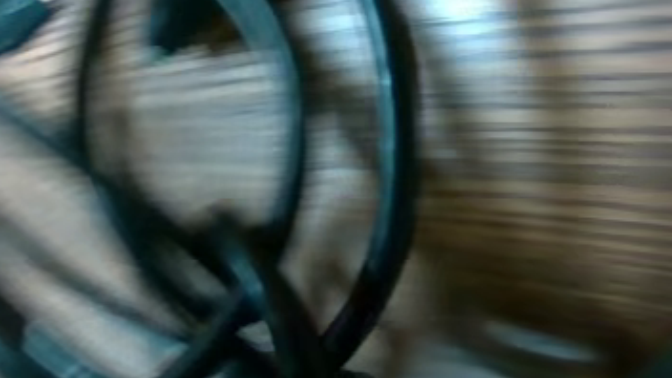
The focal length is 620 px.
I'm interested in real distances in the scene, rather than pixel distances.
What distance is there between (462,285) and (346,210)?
0.026 meters

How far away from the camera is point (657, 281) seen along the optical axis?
0.285ft

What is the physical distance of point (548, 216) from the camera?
9.4cm

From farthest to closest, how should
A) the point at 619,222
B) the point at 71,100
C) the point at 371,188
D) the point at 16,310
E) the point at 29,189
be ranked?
the point at 16,310 > the point at 29,189 > the point at 71,100 > the point at 371,188 > the point at 619,222

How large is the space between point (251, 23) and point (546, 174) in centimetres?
6.3

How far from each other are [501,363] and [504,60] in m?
0.051

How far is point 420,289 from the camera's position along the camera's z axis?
4.42 inches

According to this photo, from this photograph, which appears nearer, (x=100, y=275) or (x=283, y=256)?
(x=283, y=256)

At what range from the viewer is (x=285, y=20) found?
0.378 feet

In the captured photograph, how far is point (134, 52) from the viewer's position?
0.147 m

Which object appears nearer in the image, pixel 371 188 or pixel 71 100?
pixel 371 188

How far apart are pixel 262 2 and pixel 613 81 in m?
0.065

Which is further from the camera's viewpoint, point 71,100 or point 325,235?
point 71,100

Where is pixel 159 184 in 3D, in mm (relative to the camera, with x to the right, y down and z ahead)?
(-44, -1, 154)

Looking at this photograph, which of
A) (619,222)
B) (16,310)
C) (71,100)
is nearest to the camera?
(619,222)

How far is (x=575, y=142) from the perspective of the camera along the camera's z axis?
89 millimetres

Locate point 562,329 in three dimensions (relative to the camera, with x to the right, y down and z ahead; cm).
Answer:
(3.5, 2.2, 9.7)

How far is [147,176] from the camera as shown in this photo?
0.156 meters

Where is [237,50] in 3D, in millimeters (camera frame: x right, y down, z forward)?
(-20, -28, 125)

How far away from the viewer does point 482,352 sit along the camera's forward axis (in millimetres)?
108

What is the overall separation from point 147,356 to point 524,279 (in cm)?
12.0

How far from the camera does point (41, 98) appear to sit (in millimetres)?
179

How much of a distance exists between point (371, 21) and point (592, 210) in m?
0.046
